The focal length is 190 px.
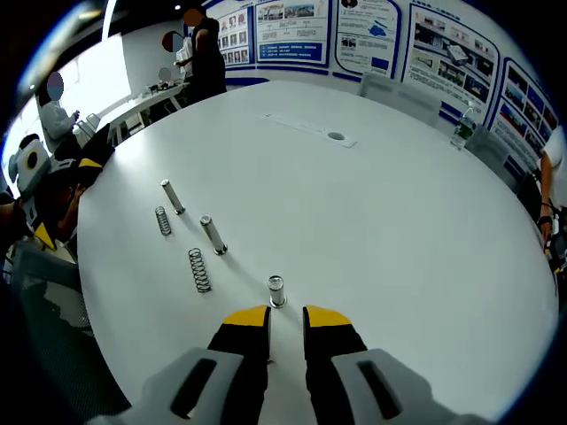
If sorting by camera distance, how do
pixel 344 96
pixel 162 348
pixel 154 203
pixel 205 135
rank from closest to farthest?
pixel 162 348
pixel 154 203
pixel 205 135
pixel 344 96

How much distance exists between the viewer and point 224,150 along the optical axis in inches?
13.83

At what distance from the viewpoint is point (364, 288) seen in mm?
181

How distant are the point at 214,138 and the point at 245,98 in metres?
0.38

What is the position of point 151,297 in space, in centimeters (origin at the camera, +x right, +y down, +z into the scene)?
(-16.0, 9.2, 16.2)

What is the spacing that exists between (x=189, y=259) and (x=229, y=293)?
6.7 centimetres

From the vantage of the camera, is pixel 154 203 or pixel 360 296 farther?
pixel 154 203

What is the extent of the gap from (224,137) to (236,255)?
310mm

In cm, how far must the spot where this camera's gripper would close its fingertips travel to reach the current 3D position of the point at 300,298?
5.4

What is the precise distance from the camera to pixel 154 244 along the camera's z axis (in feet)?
0.68

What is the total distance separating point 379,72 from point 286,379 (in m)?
2.26

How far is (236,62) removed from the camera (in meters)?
2.25

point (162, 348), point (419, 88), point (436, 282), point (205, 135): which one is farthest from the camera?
point (419, 88)

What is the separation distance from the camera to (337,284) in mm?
184

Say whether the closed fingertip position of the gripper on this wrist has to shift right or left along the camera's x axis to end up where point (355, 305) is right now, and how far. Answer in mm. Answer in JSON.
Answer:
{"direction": "right", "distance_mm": 67}

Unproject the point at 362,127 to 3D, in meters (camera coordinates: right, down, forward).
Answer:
(0.212, -0.255, 0.450)

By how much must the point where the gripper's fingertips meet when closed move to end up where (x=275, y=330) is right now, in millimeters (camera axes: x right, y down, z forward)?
(-15, 44, 29)

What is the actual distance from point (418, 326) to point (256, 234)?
0.23 meters

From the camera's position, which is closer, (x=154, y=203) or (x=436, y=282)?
(x=436, y=282)

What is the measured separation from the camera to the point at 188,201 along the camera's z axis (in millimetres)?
259

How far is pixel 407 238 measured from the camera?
22.0 cm

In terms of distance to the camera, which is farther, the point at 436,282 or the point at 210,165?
the point at 210,165

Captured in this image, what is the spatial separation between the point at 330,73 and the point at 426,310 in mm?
2386

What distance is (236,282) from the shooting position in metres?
0.18

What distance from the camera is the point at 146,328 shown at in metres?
0.14

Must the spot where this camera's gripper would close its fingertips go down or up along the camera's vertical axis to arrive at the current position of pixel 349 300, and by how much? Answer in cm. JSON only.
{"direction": "down", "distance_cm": 2.3}

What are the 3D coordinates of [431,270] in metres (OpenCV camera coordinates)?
(0.193, 0.069, 0.188)
